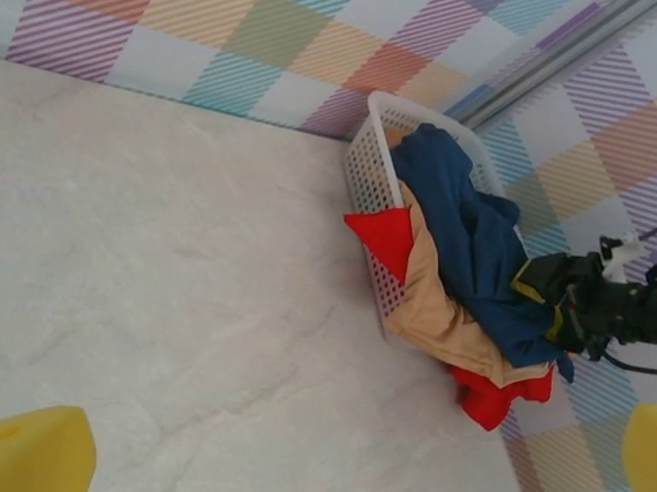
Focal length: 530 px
Operator: I want to know how far the bright red t-shirt at <381, 242> is from the camera. In m, please.
Robot: 0.583
Operator: If you measured from the camera, how much farther would the point at <548, 198> be than the soft navy blue knit t-shirt at <469, 231> in m?
Robot: 0.144
Operator: Which one is closer to the lens, the point at <446, 433> or the point at <131, 116>, in this image?
Robot: point at <131, 116>
